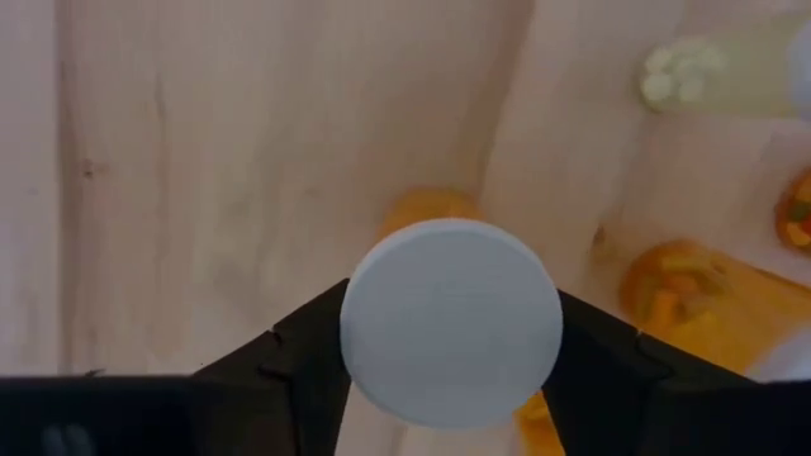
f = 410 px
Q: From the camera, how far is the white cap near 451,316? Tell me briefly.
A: It's roughly 7.9 cm from the lens.
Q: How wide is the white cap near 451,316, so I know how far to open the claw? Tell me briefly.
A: Just about 4.3 cm.
